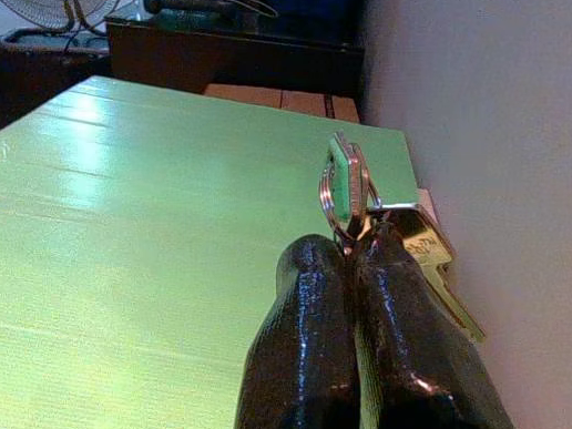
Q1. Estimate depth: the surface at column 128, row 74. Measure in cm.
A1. From the lens, the surface at column 128, row 74 is about 93.3 cm away.

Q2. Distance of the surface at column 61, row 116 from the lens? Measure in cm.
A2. The estimated depth of the surface at column 61, row 116 from the camera is 53.5 cm.

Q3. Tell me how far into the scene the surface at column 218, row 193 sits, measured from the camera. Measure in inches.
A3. From the viewpoint of this photo, the surface at column 218, row 193 is 17.3 in away.

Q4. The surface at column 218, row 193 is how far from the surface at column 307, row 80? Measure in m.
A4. Measured point to point, the surface at column 307, row 80 and the surface at column 218, row 193 are 0.545 m apart.

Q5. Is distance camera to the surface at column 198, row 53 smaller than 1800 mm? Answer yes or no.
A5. yes

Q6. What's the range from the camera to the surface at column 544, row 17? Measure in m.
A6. Seen from the camera, the surface at column 544, row 17 lies at a depth of 0.302 m.

